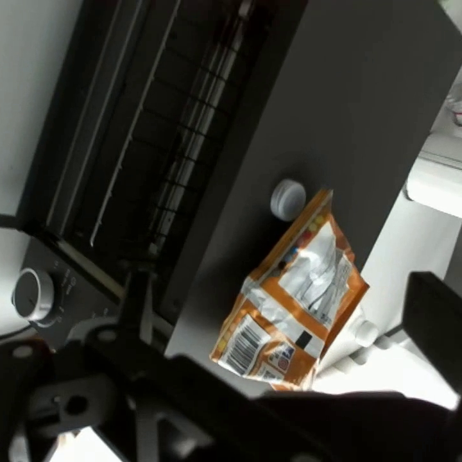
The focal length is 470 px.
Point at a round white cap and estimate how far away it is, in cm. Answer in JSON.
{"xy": [287, 199], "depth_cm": 31.5}
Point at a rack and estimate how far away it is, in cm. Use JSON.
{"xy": [187, 129], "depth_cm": 39.8}
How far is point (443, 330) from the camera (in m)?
0.14
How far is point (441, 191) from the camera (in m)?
0.72
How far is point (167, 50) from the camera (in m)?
0.38
